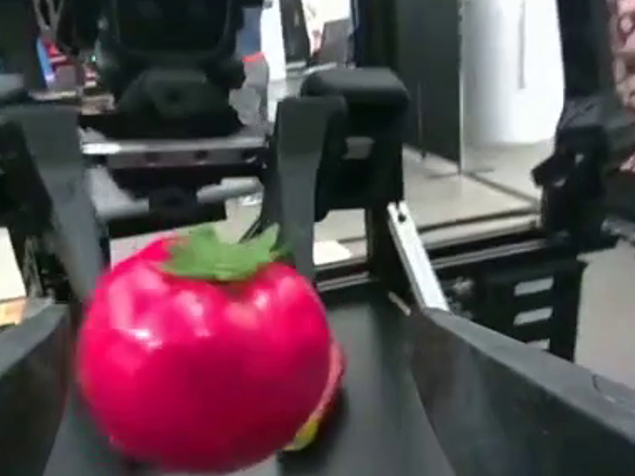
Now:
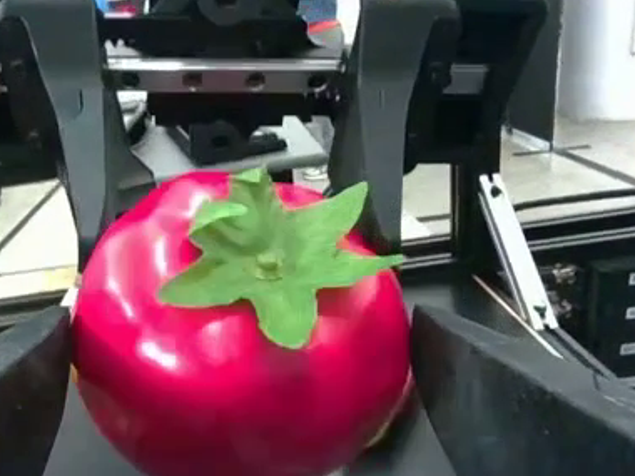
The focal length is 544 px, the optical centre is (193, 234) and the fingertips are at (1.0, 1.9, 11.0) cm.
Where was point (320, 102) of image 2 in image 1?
[251, 168]
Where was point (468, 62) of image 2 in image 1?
[360, 135]
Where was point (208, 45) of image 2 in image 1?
[160, 128]
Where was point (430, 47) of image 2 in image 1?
[329, 132]
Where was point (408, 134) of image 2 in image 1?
[317, 192]
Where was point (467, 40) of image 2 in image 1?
[356, 119]
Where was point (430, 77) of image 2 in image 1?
[331, 151]
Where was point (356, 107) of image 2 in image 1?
[277, 176]
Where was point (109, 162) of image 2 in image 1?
[94, 229]
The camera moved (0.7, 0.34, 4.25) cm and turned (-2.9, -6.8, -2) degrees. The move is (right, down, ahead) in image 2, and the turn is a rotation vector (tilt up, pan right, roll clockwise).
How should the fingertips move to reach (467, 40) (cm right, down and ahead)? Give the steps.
Match in image 1: (356, 119)
Lens distortion: small
With the camera's turn undone = (356, 119) rotated by (2.9, 6.8, 2) degrees = (437, 91)
Shift in y = 91 - 40 = 51 px
Pixels from centre = 91 - 234 = -143 px
Depth = (focal length * move down - pixels from centre * move ahead) / shift = (544 * 0.34 - (-143) * 4.25) / 51 = (184.96 - (-607.75)) / 51 = 792.71 / 51 = 15.5 cm
Right of the camera = (x - centre x) * depth / focal length = (467 - 193) * 15.5 / 544 = 7.8 cm
Down from the camera = (y - centre y) * depth / focal length = (40 - 234) * 15.5 / 544 = -5.5 cm
Offset = (right, down, depth) - fingertips = (7.8, -5.5, 15.5) - (1.0, 1.9, 11.0) = (6.8, -7.4, 4.5) cm
Would closing now pinch that exact spot? no
